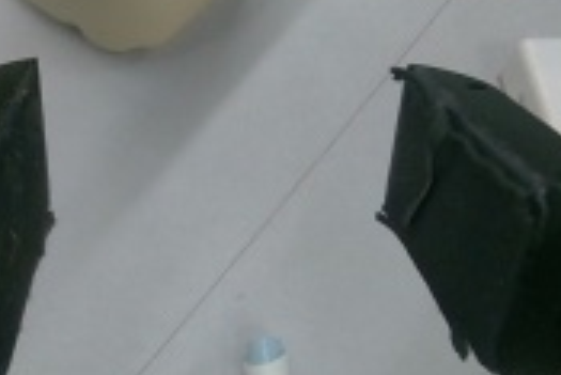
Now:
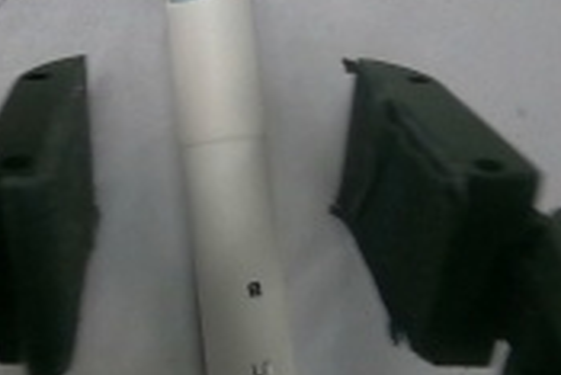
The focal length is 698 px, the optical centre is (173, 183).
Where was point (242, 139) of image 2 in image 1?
out of view
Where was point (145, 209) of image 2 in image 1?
out of view
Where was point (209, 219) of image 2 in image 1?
out of view
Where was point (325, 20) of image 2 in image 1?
out of view
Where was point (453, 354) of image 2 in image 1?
on the gripper
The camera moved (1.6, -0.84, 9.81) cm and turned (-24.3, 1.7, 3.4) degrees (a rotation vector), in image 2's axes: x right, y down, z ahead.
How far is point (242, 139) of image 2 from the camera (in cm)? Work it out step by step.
Same point in image 1: out of view, so can't triangulate
Depth: about 9.8 cm
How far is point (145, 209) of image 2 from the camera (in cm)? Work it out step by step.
Same point in image 1: out of view, so can't triangulate
Depth: about 10.7 cm
